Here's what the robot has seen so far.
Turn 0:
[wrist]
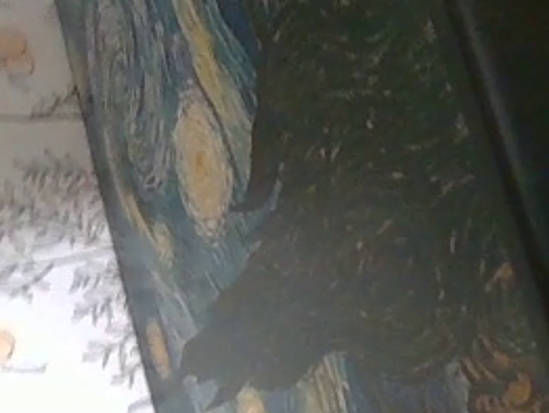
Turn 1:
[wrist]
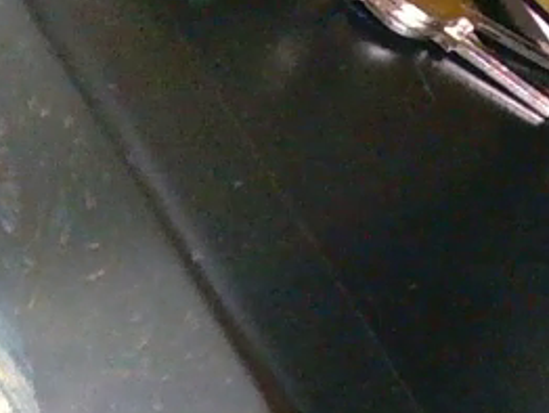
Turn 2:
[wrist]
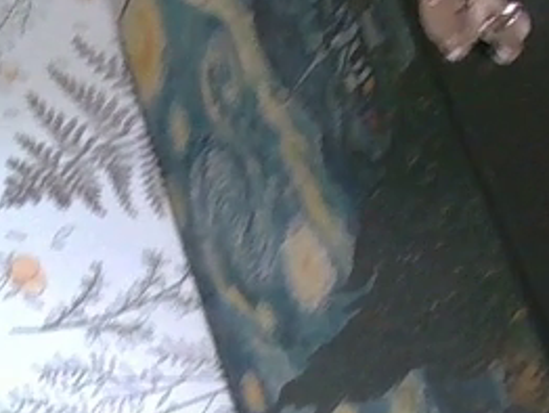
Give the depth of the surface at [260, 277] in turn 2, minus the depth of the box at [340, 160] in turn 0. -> 0.173 metres
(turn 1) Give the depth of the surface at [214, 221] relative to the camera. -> roughly 0.087 metres
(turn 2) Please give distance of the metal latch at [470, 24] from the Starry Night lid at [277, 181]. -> roughly 0.093 metres
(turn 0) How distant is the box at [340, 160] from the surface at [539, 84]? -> roughly 0.038 metres
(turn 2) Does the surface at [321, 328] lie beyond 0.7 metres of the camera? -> no
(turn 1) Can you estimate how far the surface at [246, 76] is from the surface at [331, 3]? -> roughly 0.019 metres
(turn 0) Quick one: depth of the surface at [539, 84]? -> roughly 0.101 metres
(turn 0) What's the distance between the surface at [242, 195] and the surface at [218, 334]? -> roughly 0.040 metres
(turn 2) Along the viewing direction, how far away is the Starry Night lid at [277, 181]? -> roughly 0.283 metres
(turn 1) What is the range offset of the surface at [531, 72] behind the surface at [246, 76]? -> roughly 0.025 metres
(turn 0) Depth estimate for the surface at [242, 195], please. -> roughly 0.166 metres
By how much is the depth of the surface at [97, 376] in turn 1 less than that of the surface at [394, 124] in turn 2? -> 0.109 metres
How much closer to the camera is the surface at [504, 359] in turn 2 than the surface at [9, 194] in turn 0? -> 0.053 metres
